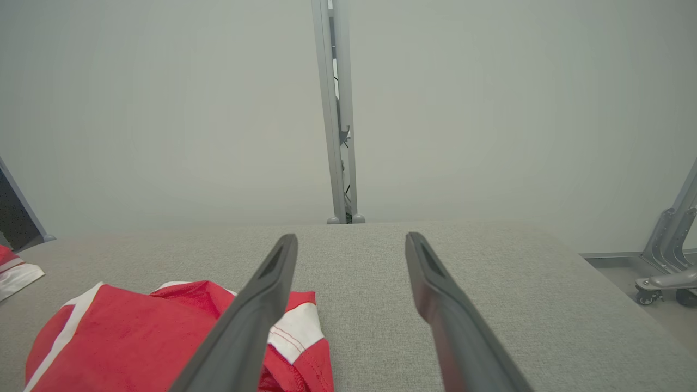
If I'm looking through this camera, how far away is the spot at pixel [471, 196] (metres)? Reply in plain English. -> In this image, the depth of the spot at pixel [471, 196] is roughly 0.774 m.
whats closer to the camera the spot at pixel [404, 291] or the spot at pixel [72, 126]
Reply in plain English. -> When the spot at pixel [404, 291] and the spot at pixel [72, 126] are compared by distance to the camera, the closer is the spot at pixel [404, 291].
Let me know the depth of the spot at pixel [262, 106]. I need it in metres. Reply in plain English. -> The spot at pixel [262, 106] sits 0.678 m from the camera.
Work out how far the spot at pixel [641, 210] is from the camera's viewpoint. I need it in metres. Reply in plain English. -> From the viewpoint of this photo, the spot at pixel [641, 210] is 0.763 m away.
